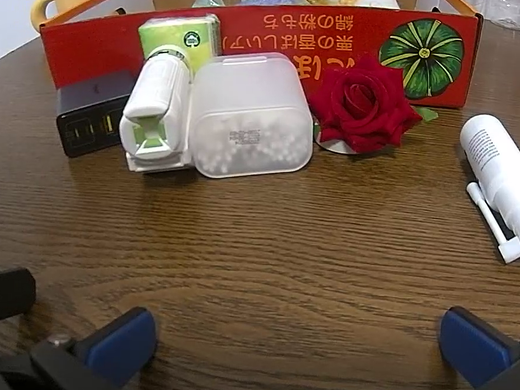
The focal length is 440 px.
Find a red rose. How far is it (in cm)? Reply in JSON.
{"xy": [359, 107], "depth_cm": 22.7}
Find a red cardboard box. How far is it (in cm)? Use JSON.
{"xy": [432, 38], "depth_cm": 26.9}
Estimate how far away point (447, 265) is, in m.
0.181
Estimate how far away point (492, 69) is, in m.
0.386
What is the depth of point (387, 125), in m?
0.227
